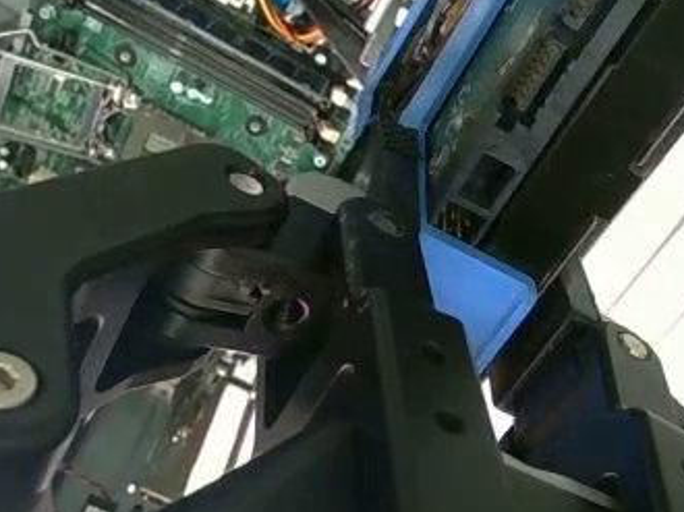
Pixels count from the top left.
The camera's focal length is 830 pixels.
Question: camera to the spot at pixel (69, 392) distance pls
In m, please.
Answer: 0.070

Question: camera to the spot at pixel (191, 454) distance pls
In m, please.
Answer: 0.477

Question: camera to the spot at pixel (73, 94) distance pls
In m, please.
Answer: 0.449

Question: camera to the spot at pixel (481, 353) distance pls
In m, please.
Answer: 0.125

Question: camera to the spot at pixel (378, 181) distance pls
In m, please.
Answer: 0.128

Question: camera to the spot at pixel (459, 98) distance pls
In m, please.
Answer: 0.139

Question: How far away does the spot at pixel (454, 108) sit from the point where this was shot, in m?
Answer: 0.138

